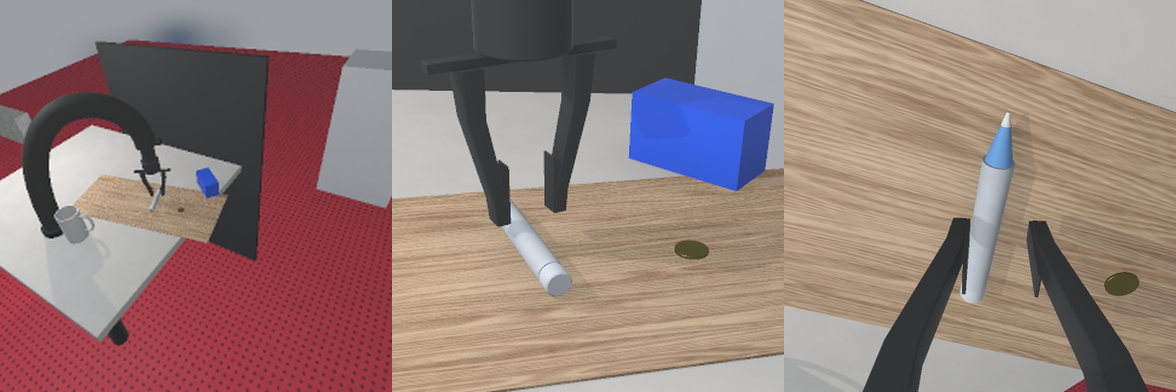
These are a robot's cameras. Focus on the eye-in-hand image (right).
In this image, the coin sits on the gripper's right.
